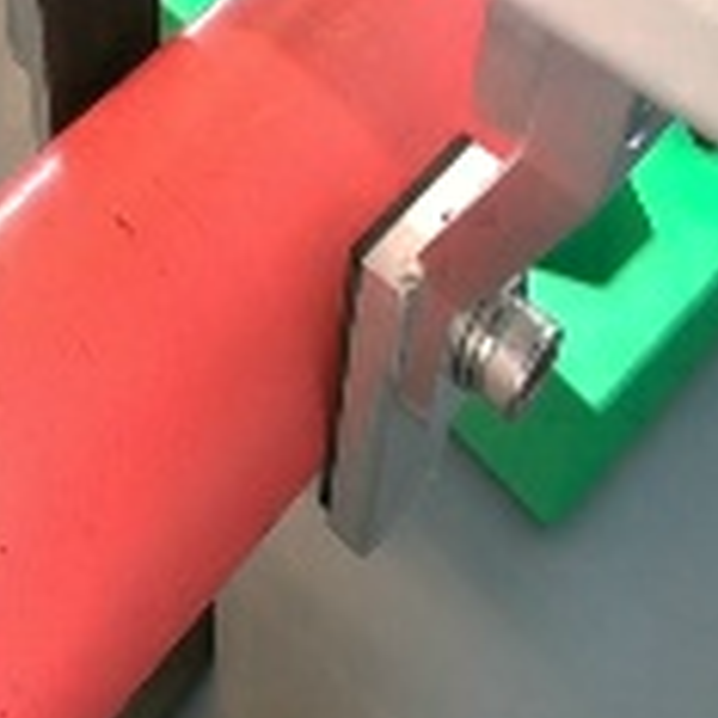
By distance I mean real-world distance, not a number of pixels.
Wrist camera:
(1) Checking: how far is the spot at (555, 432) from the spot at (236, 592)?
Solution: 11 cm
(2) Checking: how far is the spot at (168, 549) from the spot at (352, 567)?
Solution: 20 cm
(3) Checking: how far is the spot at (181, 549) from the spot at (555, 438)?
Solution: 21 cm
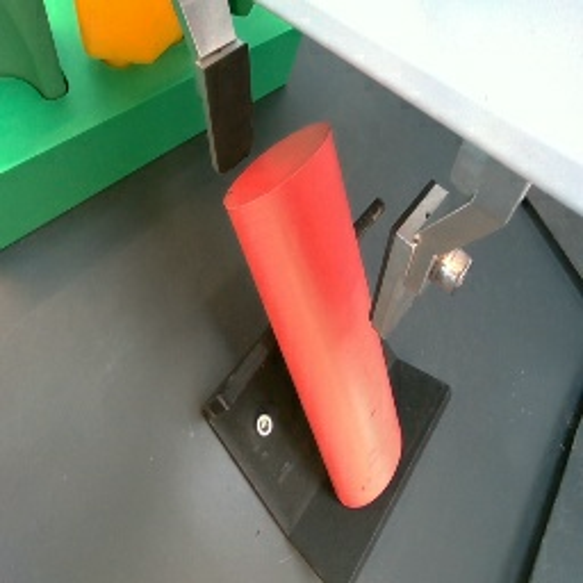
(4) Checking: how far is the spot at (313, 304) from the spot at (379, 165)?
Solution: 19 cm
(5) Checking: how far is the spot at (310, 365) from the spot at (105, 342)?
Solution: 13 cm
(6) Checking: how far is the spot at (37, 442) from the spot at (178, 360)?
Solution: 8 cm
